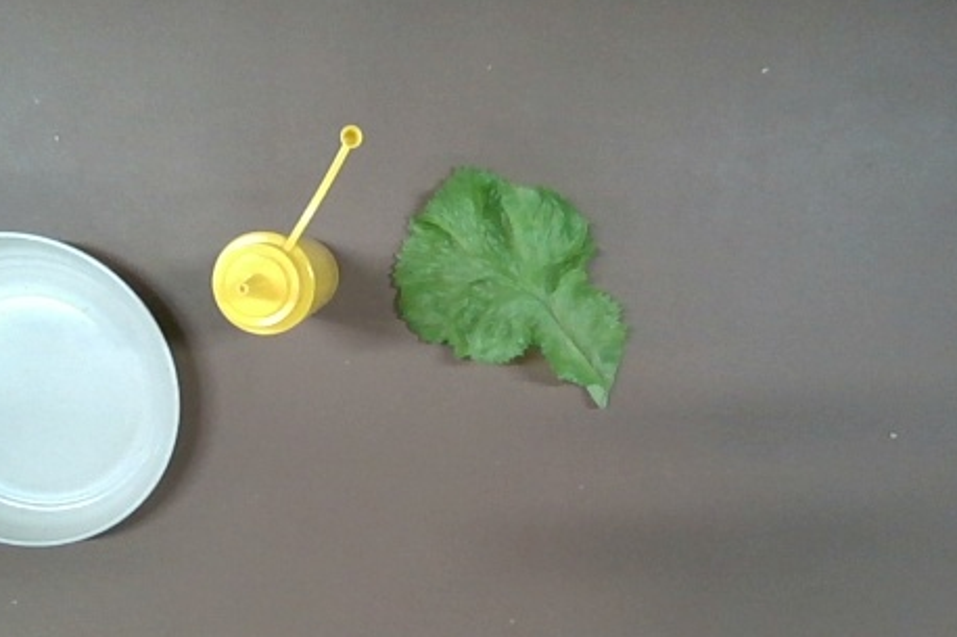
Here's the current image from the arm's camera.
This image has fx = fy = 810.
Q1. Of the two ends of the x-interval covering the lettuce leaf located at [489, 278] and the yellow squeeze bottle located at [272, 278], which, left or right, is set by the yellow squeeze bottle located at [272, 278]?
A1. Left

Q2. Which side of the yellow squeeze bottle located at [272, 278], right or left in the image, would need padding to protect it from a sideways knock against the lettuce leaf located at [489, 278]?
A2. Right

